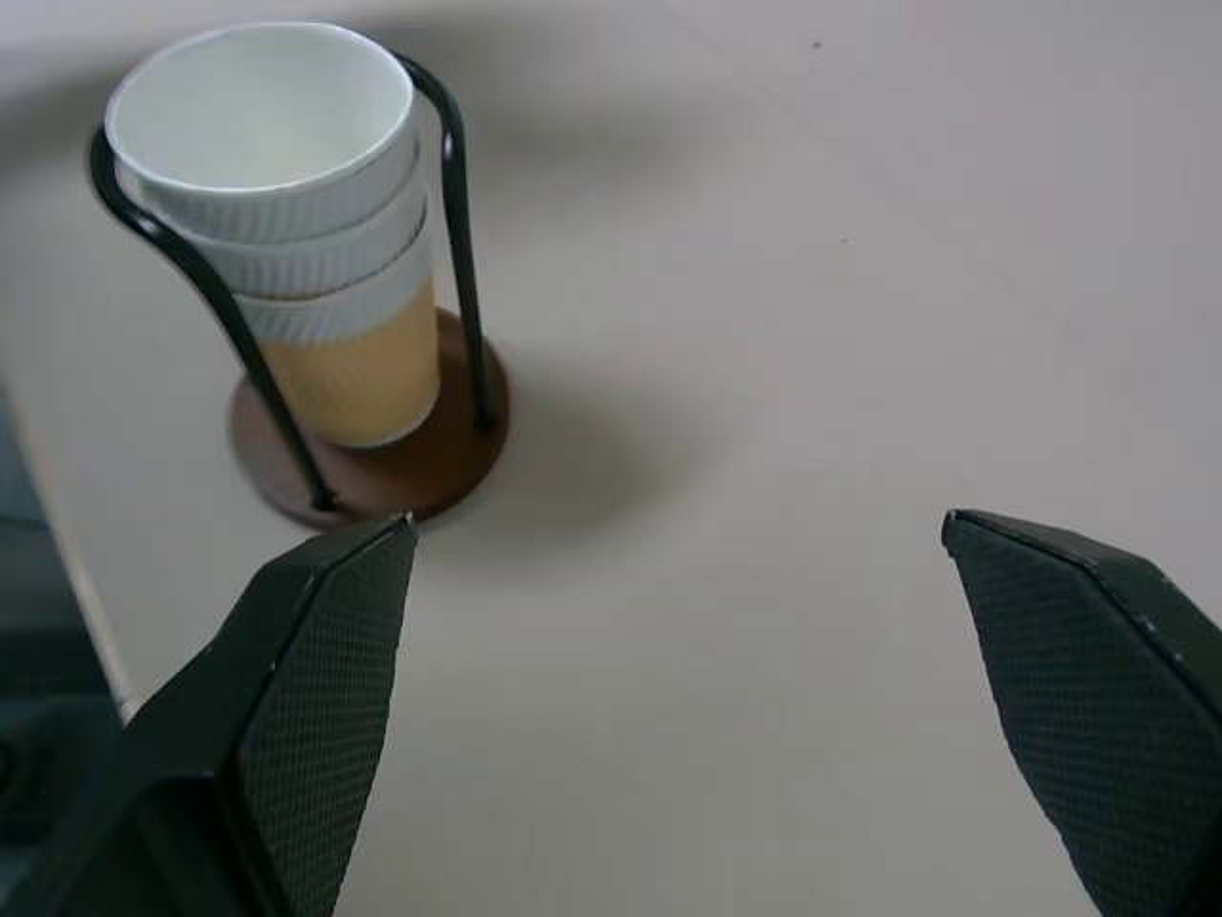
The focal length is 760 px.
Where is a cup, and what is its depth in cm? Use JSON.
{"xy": [260, 132], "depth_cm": 20.4}
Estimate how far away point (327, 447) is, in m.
0.278
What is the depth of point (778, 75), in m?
0.432
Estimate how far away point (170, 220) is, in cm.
17.9
